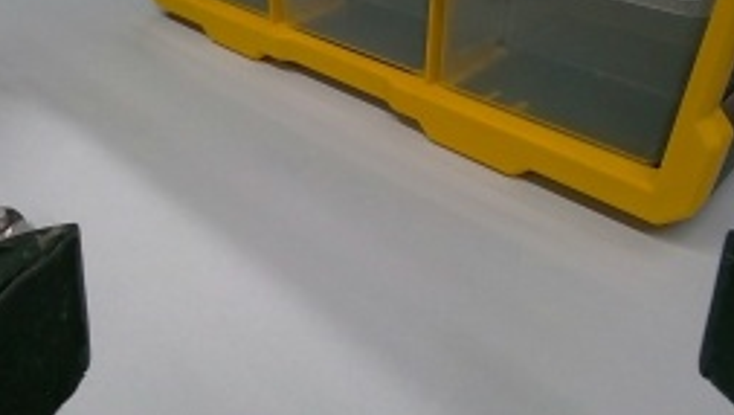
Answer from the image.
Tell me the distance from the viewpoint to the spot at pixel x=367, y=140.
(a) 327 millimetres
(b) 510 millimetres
(a) 327 millimetres
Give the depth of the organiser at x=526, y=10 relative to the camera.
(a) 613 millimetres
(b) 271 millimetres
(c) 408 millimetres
(b) 271 millimetres
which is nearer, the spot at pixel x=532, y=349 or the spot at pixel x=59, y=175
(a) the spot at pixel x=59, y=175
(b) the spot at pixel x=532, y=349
(b) the spot at pixel x=532, y=349
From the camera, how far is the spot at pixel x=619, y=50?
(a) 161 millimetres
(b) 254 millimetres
(b) 254 millimetres
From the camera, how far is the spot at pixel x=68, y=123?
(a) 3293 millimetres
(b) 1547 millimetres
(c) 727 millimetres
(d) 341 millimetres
(d) 341 millimetres
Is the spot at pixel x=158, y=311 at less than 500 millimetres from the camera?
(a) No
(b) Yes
(b) Yes
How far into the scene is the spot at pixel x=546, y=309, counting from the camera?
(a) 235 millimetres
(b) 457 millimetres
(a) 235 millimetres
